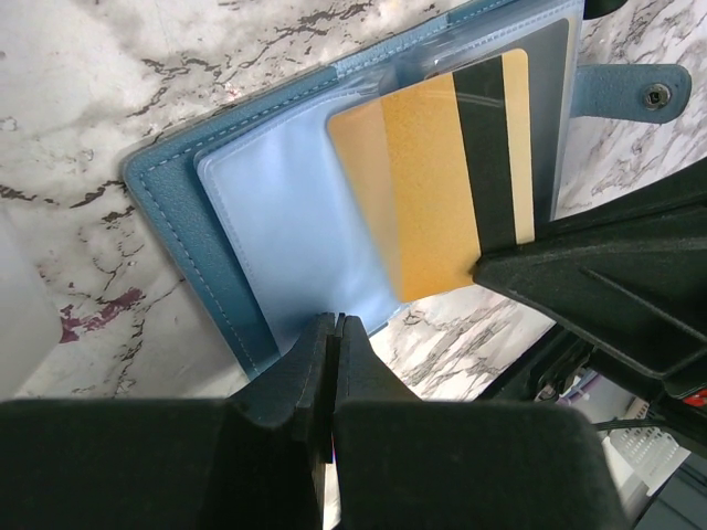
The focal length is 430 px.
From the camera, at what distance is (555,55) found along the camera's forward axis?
13.0 cm

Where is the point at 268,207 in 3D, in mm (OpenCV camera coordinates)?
(-23, -17, 115)

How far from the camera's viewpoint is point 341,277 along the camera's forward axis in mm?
144

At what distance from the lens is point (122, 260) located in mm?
103

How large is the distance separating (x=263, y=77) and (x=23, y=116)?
49mm

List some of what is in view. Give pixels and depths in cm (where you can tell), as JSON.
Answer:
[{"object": "yellow-orange credit card", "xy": [442, 188], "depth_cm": 13.7}, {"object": "clear sleeve", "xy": [287, 232]}]

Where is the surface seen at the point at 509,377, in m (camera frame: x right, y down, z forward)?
(0.117, 0.082, 0.332)

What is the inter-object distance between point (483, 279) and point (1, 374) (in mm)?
144

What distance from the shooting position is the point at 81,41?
79mm

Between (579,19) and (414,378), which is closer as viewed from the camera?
(579,19)

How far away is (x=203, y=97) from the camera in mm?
97

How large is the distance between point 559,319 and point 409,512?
153 millimetres

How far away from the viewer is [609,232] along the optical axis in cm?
14.3

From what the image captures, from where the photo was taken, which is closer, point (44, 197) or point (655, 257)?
point (44, 197)

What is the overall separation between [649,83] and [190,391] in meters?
0.190

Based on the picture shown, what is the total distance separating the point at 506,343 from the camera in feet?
0.944

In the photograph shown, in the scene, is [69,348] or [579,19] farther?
[579,19]

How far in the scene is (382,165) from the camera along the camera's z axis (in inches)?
4.96
